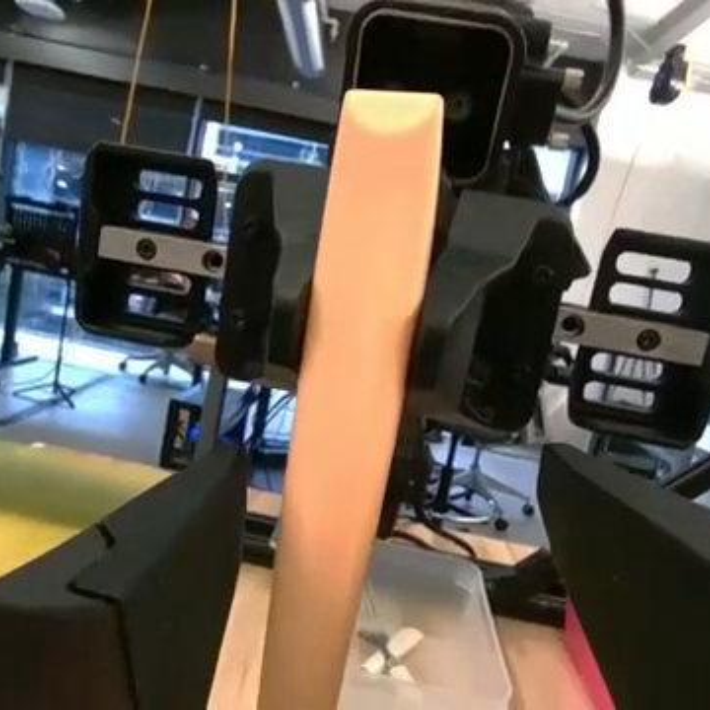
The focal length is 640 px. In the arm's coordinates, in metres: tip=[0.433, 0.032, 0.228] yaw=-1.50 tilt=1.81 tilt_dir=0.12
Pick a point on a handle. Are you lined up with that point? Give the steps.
Handle: pixel (359, 395)
Going straight down, the gripper lands at: (394, 472)
Offset right in the image: about -0.009 m
Offset up in the image: about -0.018 m, after correcting for the viewing angle (in raw pixels, the point is above the landing spot)
Image right, in the arm's axes = (cos(yaw), sin(yaw)) = (cos(-1.50), sin(-1.50)) = (0.071, -0.997)
Image up, in the arm's axes = (-sin(yaw), cos(yaw)) = (0.997, 0.071)
Move = offset right * image right + offset up * image up = -0.009 * (0.071, -0.997) + (-0.018) * (0.997, 0.071) = (-0.019, 0.008) m
Goal = tip + move = (0.433, 0.032) + (-0.019, 0.008) = (0.414, 0.040) m
Distance to move = sqrt((-0.019)^2 + 0.008^2) = 0.021 m
Lined up (within 0.02 m)? 0.021 >= 0.02, so no
